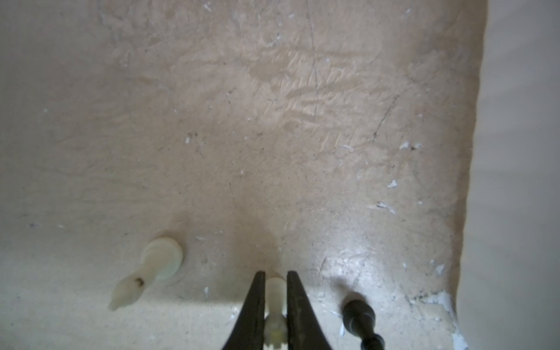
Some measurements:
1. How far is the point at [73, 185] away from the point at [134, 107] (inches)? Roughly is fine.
About 2 inches
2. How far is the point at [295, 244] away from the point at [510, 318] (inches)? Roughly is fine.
About 4 inches
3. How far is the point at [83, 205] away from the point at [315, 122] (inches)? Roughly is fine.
About 5 inches
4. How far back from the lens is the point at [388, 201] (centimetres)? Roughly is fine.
About 11 centimetres
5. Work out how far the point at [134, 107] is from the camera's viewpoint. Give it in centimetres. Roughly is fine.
About 10 centimetres
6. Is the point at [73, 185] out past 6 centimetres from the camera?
Yes
